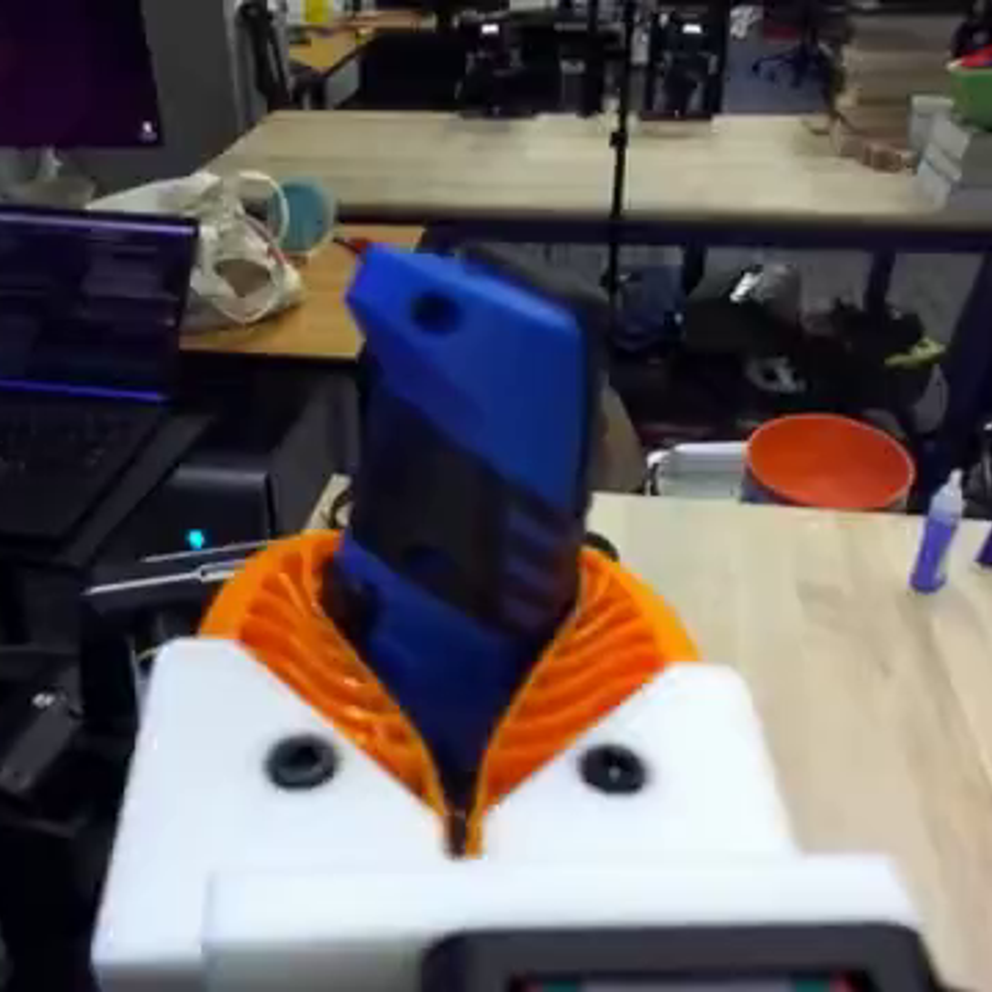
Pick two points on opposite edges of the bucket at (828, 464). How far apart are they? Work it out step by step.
True size ≈ 15.1 cm
Edge pixels: (748, 455), (912, 468)
Size in the image = √((912 - 748)² + (468 - 455)²) = 165 px
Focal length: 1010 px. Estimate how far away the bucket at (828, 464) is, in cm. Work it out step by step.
Depth = focal length × true size / size in the image = 1010 × 15.1 / 165 = 92.4 cm
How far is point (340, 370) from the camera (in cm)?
130.5
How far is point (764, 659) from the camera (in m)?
0.708
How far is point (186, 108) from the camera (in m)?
2.599
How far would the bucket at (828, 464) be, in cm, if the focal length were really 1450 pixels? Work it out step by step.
Depth = focal length × true size / size in the image = 1450 × 15.1 / 165 = 132.7 cm
